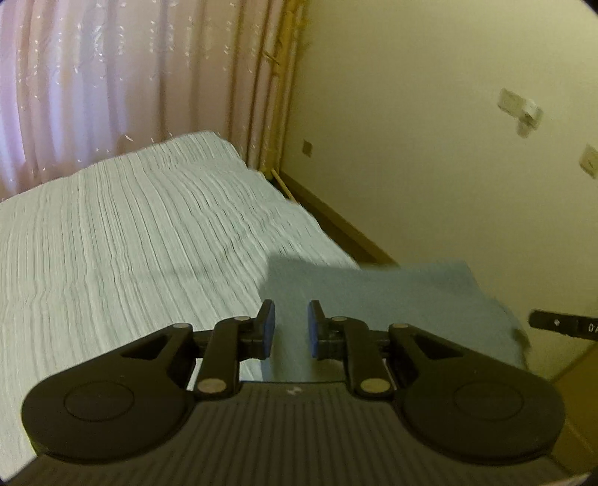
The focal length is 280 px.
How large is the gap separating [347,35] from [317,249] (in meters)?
1.30

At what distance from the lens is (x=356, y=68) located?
1.19m

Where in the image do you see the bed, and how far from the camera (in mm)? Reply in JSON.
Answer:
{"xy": [130, 231], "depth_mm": 419}

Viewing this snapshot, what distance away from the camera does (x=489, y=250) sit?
1077mm

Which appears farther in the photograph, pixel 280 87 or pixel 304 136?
pixel 304 136

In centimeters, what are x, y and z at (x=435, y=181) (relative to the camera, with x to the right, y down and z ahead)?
(63.9, -28.4, 116.5)

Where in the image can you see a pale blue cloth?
[392, 298]

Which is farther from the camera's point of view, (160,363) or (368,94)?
(368,94)

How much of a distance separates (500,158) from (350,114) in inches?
31.13

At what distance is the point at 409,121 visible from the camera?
113.1 centimetres

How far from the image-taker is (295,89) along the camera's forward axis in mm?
1526

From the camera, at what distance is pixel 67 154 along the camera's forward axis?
81.1cm

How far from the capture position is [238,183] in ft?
1.81

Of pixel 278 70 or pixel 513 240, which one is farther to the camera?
pixel 278 70

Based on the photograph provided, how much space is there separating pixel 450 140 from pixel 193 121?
1.18m

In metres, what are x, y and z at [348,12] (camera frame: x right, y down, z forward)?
(0.264, -1.191, 1.056)

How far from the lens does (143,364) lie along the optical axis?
2.46 inches

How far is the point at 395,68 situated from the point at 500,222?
2.775ft

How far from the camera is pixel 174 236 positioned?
0.42m
